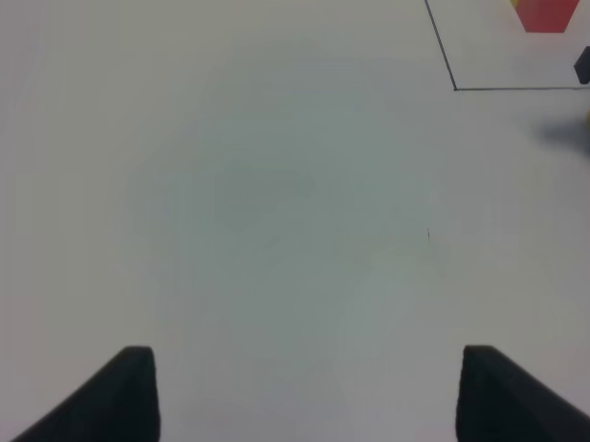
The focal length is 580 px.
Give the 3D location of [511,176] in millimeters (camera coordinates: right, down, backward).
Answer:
(167, -34, -455)

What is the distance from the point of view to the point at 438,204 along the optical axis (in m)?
0.44

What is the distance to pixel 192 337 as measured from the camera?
367 mm

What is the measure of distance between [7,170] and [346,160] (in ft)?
0.84

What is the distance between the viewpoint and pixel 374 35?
1.803 feet

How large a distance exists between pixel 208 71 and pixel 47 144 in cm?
14.7

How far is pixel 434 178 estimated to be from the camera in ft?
1.48

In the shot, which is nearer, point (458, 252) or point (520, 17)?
point (458, 252)

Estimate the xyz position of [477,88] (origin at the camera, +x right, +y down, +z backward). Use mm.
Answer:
(159, -116, -513)

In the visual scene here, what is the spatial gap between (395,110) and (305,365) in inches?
9.38

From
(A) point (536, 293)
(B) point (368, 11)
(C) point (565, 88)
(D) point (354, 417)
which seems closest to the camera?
(D) point (354, 417)

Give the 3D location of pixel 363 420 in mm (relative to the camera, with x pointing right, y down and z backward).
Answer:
(40, 115, -342)

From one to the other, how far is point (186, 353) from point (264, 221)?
0.11 metres

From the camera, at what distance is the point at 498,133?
0.48 m

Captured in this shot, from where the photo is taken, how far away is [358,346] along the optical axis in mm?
369

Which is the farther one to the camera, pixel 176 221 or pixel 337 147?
pixel 337 147

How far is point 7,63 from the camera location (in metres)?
0.51

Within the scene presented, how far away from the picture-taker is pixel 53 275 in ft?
1.28

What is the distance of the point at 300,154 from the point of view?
46.0cm

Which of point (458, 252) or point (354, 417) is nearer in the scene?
point (354, 417)

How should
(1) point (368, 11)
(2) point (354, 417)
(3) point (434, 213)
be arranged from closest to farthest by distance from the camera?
(2) point (354, 417), (3) point (434, 213), (1) point (368, 11)

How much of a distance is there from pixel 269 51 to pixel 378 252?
0.748ft

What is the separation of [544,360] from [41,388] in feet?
1.00
